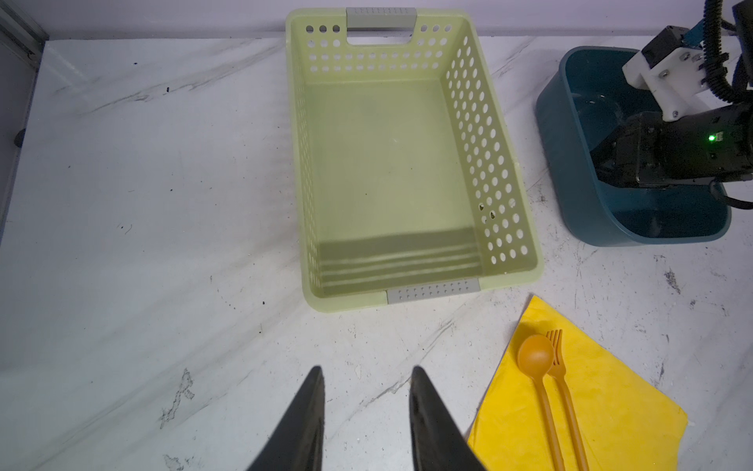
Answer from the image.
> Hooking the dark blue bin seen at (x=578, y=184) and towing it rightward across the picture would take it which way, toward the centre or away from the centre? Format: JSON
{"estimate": "away from the centre"}
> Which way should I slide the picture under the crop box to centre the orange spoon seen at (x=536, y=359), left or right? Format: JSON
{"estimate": "left"}
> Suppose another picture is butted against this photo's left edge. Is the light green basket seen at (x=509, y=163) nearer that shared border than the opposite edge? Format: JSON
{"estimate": "no"}
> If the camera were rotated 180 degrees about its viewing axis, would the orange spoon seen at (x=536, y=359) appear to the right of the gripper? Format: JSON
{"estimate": "no"}
